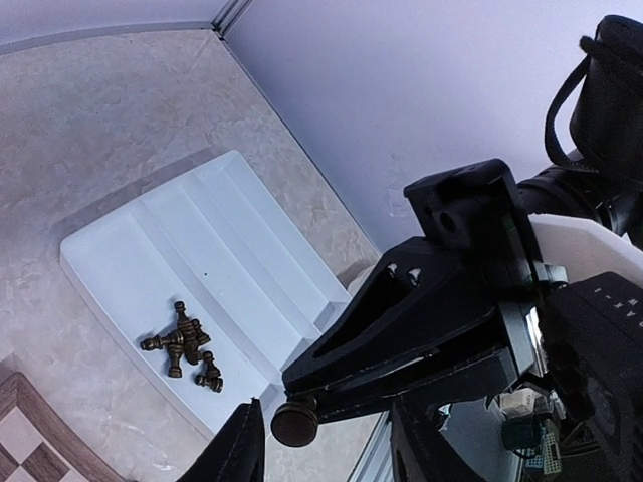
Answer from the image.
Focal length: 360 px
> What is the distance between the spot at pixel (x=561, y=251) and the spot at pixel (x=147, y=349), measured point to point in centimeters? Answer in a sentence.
The distance of the spot at pixel (x=561, y=251) from the spot at pixel (x=147, y=349) is about 32.9 cm.
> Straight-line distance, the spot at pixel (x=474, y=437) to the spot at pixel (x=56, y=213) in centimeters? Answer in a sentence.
The straight-line distance between the spot at pixel (x=474, y=437) and the spot at pixel (x=56, y=213) is 80.3 cm.
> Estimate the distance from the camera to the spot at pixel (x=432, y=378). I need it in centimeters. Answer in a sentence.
The camera sees the spot at pixel (x=432, y=378) at a depth of 11.2 cm.
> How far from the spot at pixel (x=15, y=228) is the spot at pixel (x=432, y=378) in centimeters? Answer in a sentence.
distance from the spot at pixel (x=432, y=378) to the spot at pixel (x=15, y=228) is roughly 35.9 cm
